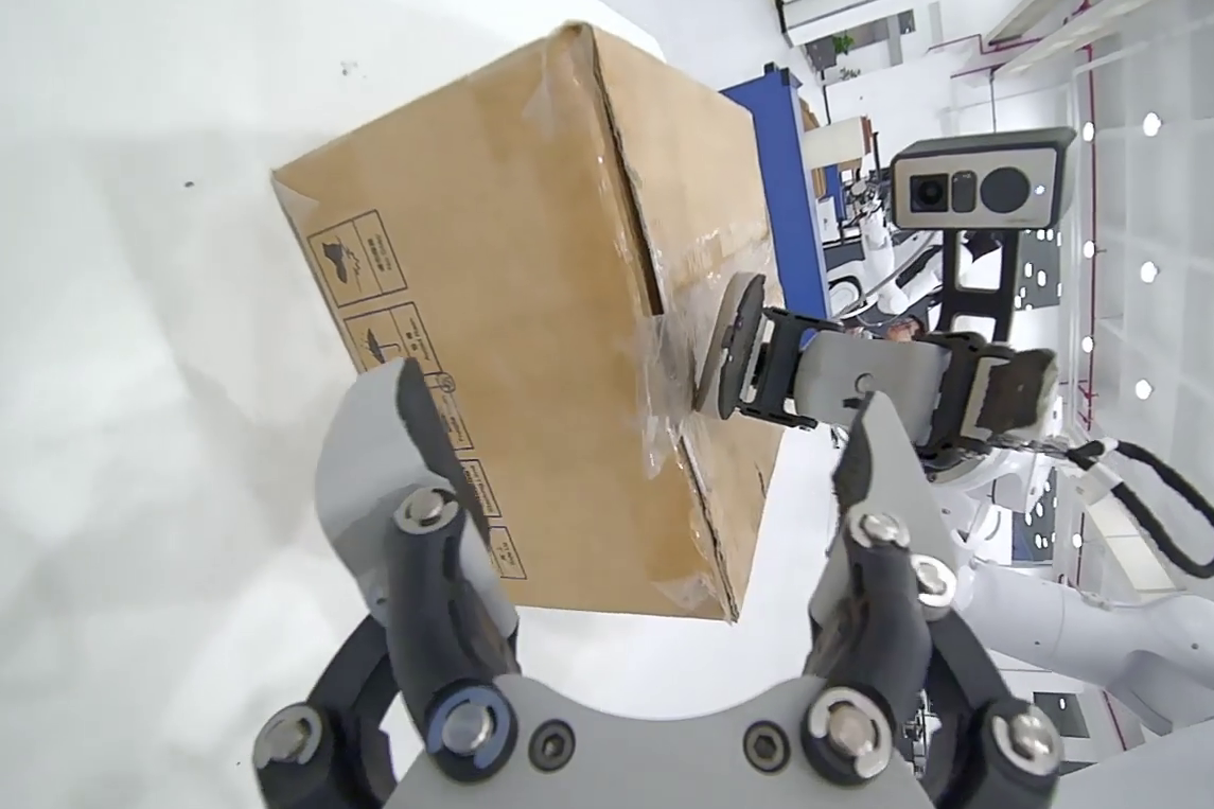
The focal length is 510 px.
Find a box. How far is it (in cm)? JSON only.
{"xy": [539, 231], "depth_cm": 18.2}
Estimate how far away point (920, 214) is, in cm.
22.4
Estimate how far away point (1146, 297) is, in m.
5.841
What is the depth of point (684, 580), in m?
0.225
